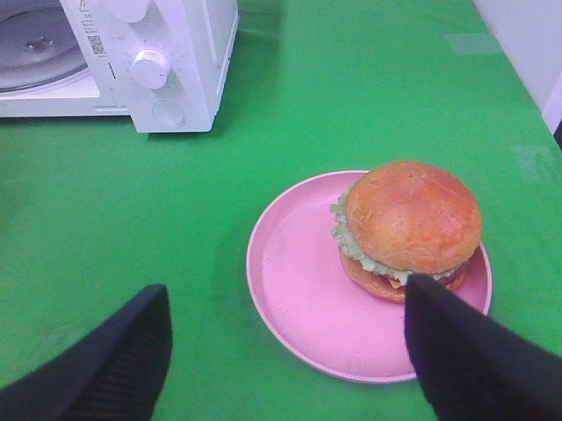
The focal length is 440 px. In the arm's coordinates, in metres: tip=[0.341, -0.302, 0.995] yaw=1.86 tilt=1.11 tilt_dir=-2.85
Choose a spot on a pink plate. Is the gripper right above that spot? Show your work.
Pink plate: pixel (299, 289)
Where the gripper would land: below the image
Gap right in the image ≈ 0.022 m
Gap up in the image ≈ 0.149 m
Image right, in the arm's axes = (cos(yaw), sin(yaw)) = (cos(1.86), sin(1.86)) = (-0.285, 0.958)
Image up, in the arm's axes = (-sin(yaw), cos(yaw)) = (-0.958, -0.285)
Move = gap right × image right + gap up × image up = 0.022 × (-0.285, 0.958) + 0.149 × (-0.958, -0.285) = (-0.149, -0.021) m
Target = tip + move = (0.341, -0.302) + (-0.149, -0.021) = (0.192, -0.323) m
Length of the move = √((-0.149)² + (-0.021)²) = 0.150 m
Lined up (within 0.02 m)? 0.150 ≥ 0.02, so no
